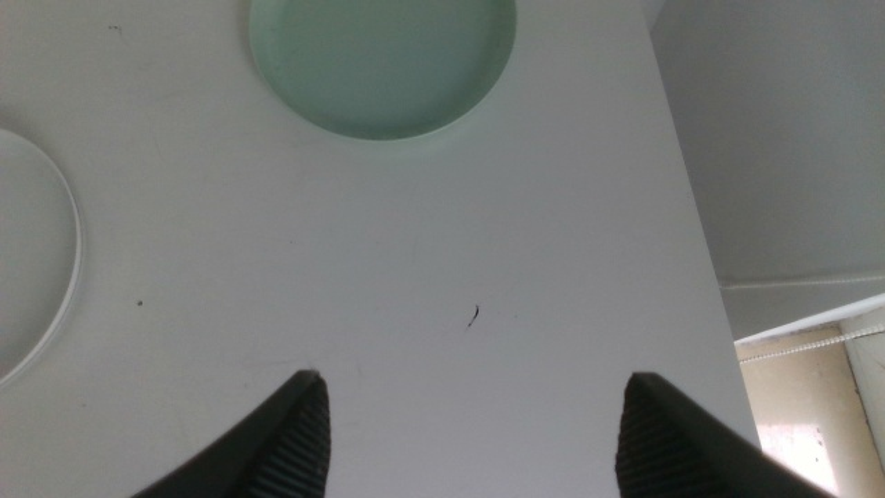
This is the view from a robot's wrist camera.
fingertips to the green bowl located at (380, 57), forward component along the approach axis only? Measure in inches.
14.8

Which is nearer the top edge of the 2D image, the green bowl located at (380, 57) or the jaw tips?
the green bowl located at (380, 57)

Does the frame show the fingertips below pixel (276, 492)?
no

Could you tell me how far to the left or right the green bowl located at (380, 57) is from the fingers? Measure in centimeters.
5.2 left

